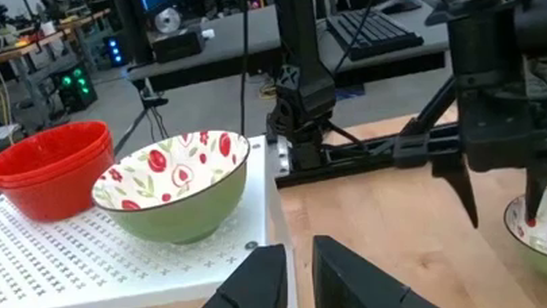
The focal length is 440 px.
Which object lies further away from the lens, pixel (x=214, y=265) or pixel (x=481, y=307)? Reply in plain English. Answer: As for pixel (x=214, y=265) and pixel (x=481, y=307), the farther away is pixel (x=481, y=307).
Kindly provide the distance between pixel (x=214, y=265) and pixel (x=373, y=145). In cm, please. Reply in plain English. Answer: The 3D distance between pixel (x=214, y=265) and pixel (x=373, y=145) comes to 47.4 centimetres.
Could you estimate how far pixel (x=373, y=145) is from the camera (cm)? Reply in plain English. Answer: The distance from the camera to pixel (x=373, y=145) comes out to 71.6 centimetres.
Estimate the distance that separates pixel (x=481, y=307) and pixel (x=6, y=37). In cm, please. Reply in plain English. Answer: The actual distance between pixel (x=481, y=307) and pixel (x=6, y=37) is close to 483.3 centimetres.
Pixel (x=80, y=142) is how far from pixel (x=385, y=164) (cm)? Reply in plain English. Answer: The estimated distance from pixel (x=80, y=142) to pixel (x=385, y=164) is 43.7 centimetres.
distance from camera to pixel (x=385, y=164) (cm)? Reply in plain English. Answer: By my estimate, pixel (x=385, y=164) is 67.8 centimetres from the camera.
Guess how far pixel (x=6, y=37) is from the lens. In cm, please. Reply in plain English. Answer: In this image, the depth of pixel (x=6, y=37) is roughly 414.3 centimetres.
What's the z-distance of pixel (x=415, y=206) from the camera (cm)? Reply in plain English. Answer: The scene depth at pixel (x=415, y=206) is 57.6 centimetres.
